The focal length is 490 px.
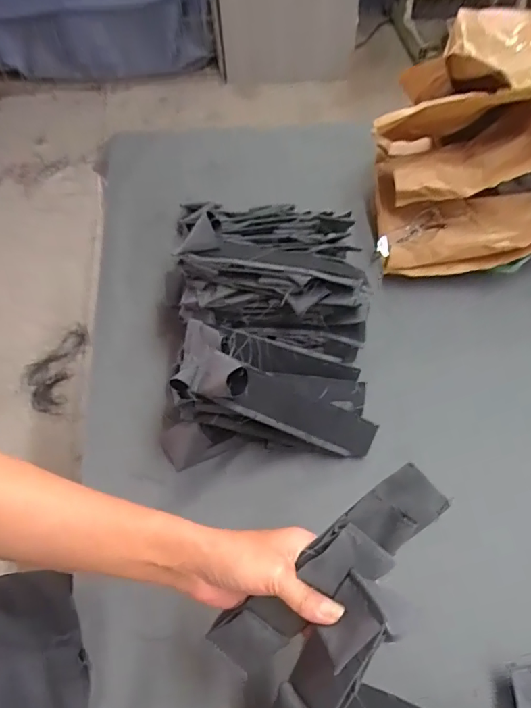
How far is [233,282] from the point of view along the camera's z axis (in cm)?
57.5

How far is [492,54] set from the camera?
81.0 cm

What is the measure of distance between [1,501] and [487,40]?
2.786 ft

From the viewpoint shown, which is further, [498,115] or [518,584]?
[498,115]

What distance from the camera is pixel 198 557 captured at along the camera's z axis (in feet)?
0.989

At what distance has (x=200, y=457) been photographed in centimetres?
54.2

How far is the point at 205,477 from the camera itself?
0.540 metres

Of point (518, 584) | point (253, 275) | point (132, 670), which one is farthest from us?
point (253, 275)

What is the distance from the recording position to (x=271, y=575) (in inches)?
11.44

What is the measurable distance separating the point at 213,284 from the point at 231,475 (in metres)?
0.213

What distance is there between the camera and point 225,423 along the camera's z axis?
0.529m

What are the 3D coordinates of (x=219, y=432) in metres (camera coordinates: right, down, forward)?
(-0.049, 0.091, 0.539)

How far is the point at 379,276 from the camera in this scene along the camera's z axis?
74.2cm

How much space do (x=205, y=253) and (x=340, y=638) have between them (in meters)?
0.422

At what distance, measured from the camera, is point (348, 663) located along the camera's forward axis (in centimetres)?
26.8

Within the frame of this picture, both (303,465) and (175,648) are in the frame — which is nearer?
(175,648)

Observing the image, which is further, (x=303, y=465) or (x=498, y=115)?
(x=498, y=115)

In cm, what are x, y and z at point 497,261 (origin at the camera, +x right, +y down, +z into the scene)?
(30.6, -11.0, 67.3)

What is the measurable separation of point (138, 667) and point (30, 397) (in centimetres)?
159.1

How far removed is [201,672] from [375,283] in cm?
55.2

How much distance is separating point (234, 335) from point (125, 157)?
22.63 inches

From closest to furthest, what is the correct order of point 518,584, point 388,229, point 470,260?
1. point 518,584
2. point 470,260
3. point 388,229

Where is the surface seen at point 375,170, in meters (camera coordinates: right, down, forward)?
(0.173, -0.258, 0.829)
